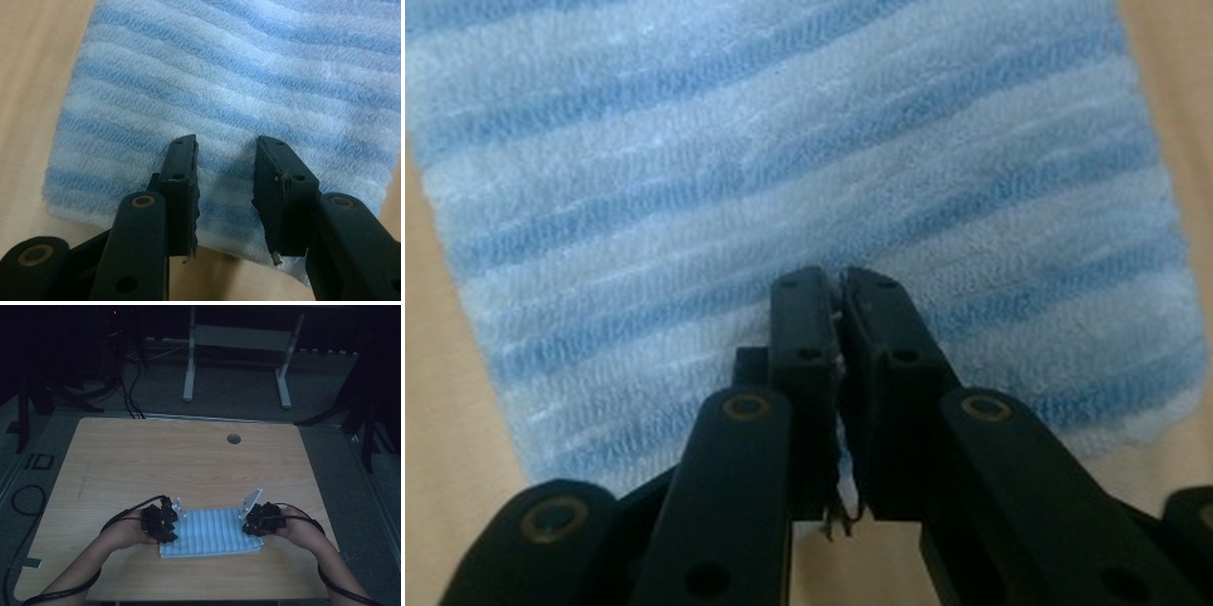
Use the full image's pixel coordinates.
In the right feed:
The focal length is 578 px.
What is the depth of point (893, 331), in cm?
8.2
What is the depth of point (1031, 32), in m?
0.12
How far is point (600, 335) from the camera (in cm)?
11.9
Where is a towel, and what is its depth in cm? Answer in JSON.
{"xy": [772, 123], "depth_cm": 12.1}
